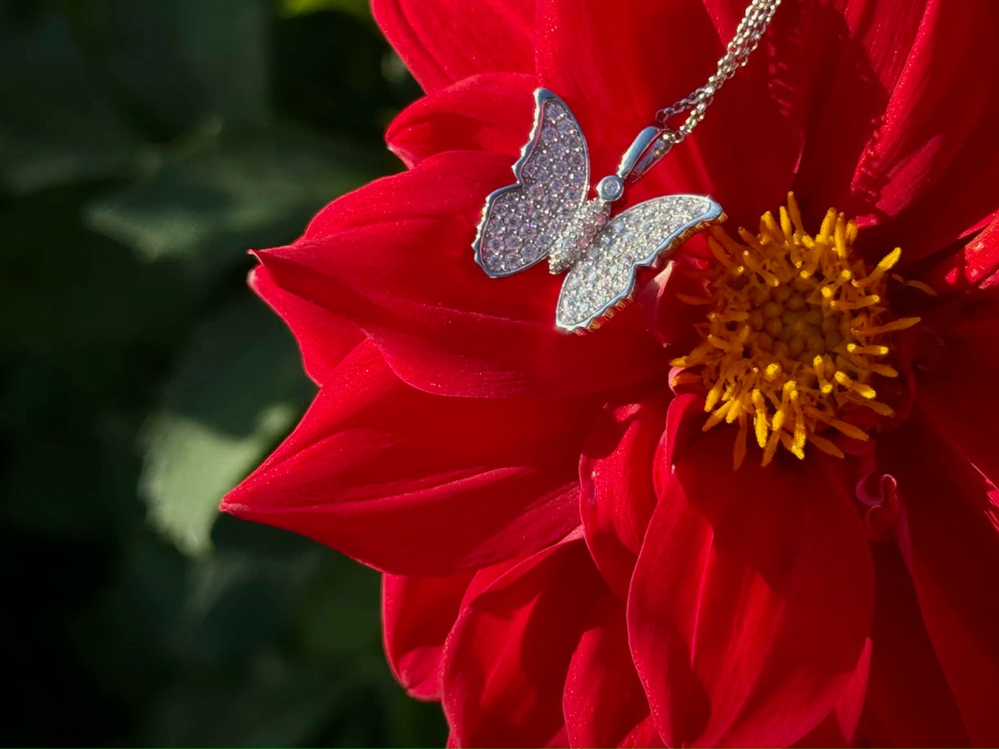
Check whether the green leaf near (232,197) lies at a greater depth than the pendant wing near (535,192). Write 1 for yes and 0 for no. 1
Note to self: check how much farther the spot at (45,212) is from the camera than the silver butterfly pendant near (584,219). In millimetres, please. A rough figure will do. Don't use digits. Sixty-three millimetres.
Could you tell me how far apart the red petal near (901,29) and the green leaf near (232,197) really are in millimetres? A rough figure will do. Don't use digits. Seventy-seven millimetres.
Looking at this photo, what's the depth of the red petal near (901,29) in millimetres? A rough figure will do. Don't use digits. One hundred forty-two millimetres.
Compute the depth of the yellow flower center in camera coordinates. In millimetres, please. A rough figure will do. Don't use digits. One hundred forty-six millimetres.
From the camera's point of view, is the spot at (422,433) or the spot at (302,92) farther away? The spot at (302,92).
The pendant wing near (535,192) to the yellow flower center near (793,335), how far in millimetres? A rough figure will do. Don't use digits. Twenty-three millimetres.
